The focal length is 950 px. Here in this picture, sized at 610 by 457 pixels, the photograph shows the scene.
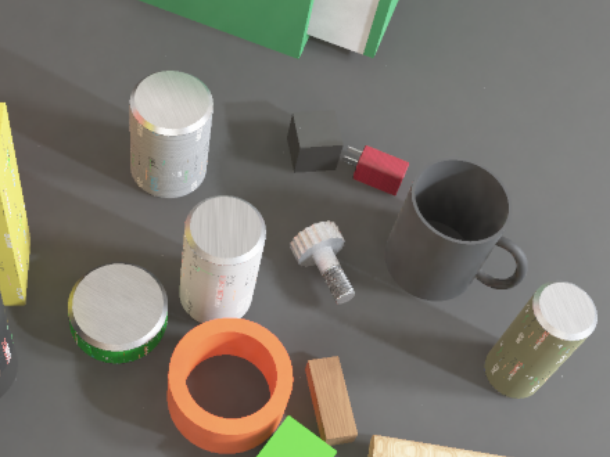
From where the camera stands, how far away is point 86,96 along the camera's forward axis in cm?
96.6

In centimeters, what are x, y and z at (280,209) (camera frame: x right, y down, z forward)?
(-2.4, -1.8, 93.0)

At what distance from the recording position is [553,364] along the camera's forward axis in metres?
0.795

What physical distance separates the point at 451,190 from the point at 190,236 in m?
0.270

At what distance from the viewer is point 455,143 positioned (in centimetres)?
100.5

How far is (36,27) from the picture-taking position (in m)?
1.003

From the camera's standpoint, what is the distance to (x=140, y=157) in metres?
0.870

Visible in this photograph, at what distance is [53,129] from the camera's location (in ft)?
3.080

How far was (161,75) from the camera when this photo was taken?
2.802ft

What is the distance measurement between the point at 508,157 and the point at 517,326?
10.46 inches

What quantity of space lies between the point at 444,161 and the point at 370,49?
0.708 ft

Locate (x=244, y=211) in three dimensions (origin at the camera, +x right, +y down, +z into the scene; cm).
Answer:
(-4.9, -1.4, 77.9)

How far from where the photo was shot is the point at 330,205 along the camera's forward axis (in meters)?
0.941

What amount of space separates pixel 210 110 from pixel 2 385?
0.293m

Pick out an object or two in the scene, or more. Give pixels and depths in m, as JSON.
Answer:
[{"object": "block", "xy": [330, 400], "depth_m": 0.815}, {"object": "can", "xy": [118, 312], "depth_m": 0.811}, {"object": "bolt", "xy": [322, 255], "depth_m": 0.872}]
